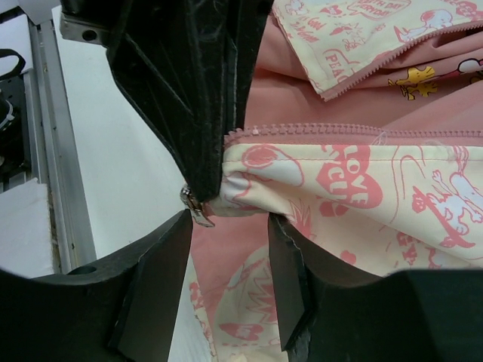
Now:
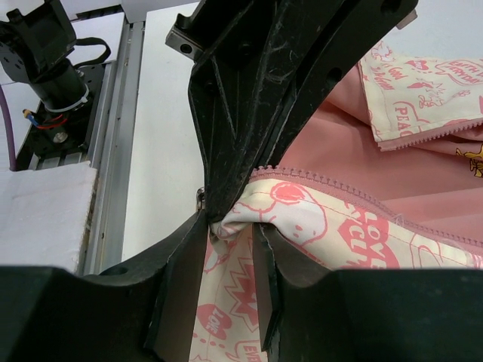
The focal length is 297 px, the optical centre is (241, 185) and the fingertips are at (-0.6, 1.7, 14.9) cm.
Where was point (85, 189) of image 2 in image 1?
[40, 206]
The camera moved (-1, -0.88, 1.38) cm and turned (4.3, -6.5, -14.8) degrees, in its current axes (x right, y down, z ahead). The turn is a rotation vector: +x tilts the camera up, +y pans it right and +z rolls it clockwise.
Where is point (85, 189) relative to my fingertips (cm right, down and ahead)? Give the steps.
Match in image 1: (40, 206)
Lens distortion: small
With the camera's turn undone = (40, 206) rotated by (-4.3, 6.5, 14.8) degrees = (84, 181)
Shift in y = 181 − 189 = -8 px, too small to triangulate
Depth ≈ 34.7 cm
Right of the camera ≈ -18.5 cm
Down from the camera ≈ 0.5 cm
From the fingertips = (right, down, depth) − fingertips = (-18.5, 0.5, 34.7) − (-0.6, 1.7, 14.9) = (-17.9, -1.2, 19.8) cm
Is that point where the fingertips would close? no
